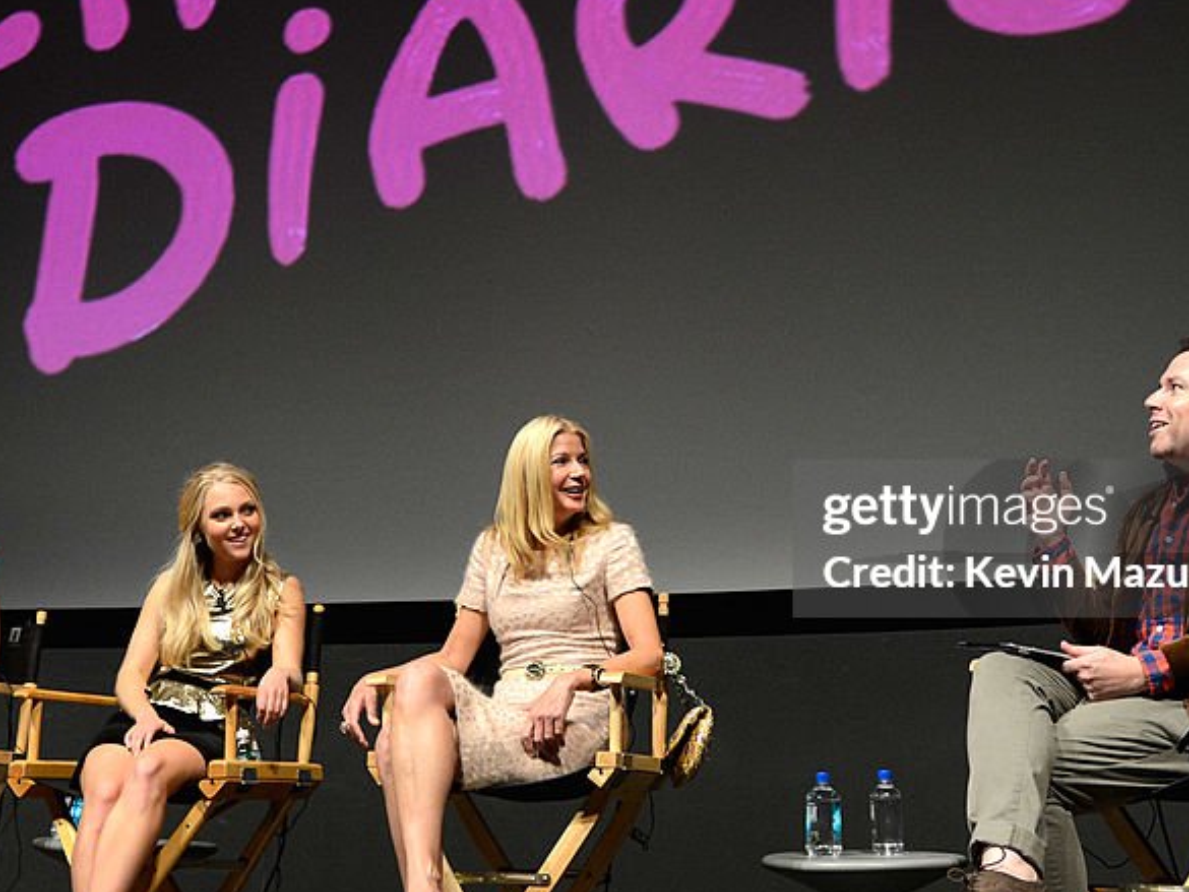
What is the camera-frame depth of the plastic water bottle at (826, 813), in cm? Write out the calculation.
Edges: (824, 770), (823, 856)
Physical size across the line of sight: about 16.6 cm
Size in the image = sqrt((824 - 823)^2 + (856 - 770)^2) = 86 px
Focal length: about 2180 px
Distance from the camera = focal length * physical size / size in the image = 2180 * 16.6 / 86 = 420.8 cm
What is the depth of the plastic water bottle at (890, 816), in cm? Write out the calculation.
Edges: (885, 768), (888, 854)
Physical size across the line of sight: about 16.5 cm
Size in the image = sqrt((888 - 885)^2 + (854 - 768)^2) = 86 px
Distance from the camera = focal length * physical size / size in the image = 2180 * 16.5 / 86 = 418.3 cm
